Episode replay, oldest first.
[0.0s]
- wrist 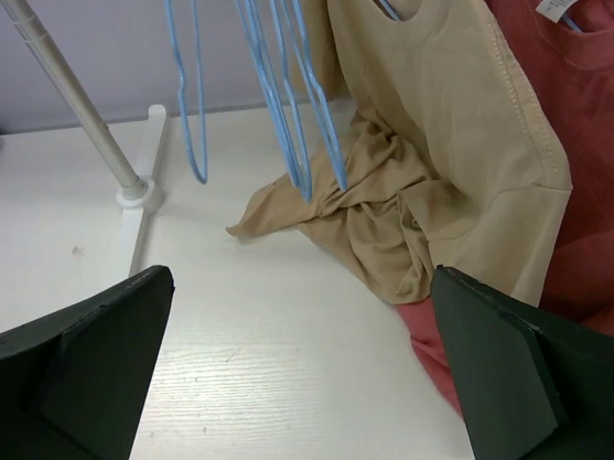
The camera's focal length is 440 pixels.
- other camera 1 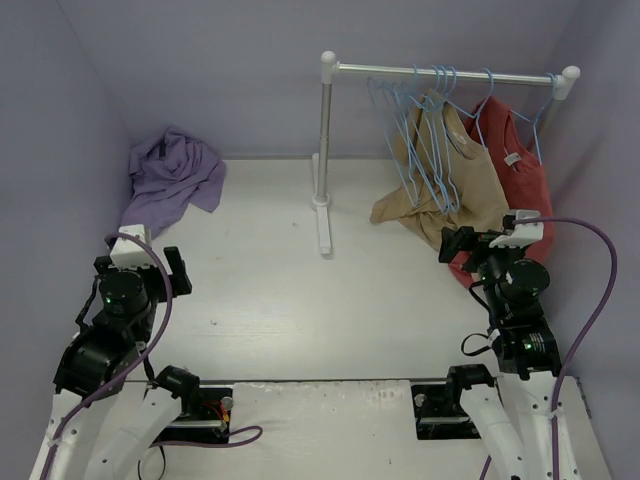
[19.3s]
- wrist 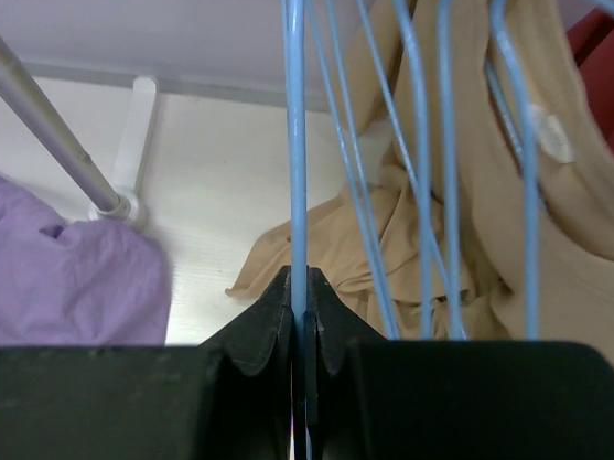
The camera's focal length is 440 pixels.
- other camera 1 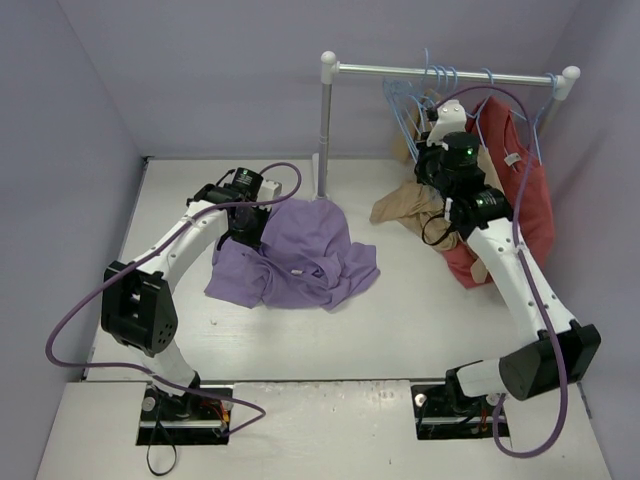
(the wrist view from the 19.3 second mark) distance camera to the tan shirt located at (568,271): 23.2 cm
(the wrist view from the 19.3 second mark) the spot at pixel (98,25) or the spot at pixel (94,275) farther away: the spot at pixel (98,25)
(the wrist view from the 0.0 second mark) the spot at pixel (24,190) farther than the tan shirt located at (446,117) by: 34.4 cm
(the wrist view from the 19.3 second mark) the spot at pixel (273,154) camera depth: 54.1 cm
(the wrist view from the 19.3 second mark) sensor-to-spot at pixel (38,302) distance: 40.5 cm
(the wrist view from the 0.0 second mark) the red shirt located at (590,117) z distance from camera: 27.6 cm
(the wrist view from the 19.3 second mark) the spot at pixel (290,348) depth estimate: 10.2 cm
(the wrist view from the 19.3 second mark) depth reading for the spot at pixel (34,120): 30.0 cm
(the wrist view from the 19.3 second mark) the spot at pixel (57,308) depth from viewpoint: 40.6 cm
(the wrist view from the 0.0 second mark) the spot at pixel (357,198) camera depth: 49.9 cm
